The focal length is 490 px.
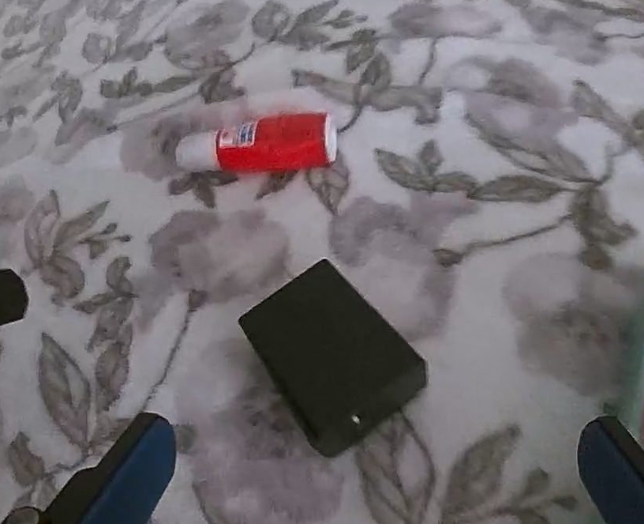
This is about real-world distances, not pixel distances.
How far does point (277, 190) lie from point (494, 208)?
94 mm

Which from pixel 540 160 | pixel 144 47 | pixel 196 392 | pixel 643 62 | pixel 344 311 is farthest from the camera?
pixel 144 47

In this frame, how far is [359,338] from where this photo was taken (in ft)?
0.475

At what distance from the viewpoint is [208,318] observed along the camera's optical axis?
18.8 centimetres

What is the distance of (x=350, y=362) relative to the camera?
0.141 metres

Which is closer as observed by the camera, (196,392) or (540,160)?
(196,392)

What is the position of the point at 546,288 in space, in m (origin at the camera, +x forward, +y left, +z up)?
(0.168, -0.084, -0.010)

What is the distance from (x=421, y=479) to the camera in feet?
0.475

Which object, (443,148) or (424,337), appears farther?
(443,148)

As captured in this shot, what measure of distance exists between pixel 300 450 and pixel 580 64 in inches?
9.37

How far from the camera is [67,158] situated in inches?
9.95

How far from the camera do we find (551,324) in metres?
0.161

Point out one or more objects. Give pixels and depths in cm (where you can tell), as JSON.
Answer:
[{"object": "black charger block", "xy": [334, 365], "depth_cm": 14.2}, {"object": "flowered blanket", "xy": [483, 160], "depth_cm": 20.1}, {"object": "small red bottle", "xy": [265, 142], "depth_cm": 20.6}, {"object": "teal-rimmed tray", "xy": [639, 405]}]

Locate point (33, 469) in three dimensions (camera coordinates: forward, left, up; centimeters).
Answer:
(16.7, 12.6, -8.6)

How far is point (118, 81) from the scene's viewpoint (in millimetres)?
286

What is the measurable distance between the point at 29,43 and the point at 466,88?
0.393 m

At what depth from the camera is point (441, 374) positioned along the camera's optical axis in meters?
0.161

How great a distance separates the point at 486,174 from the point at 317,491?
0.144 m
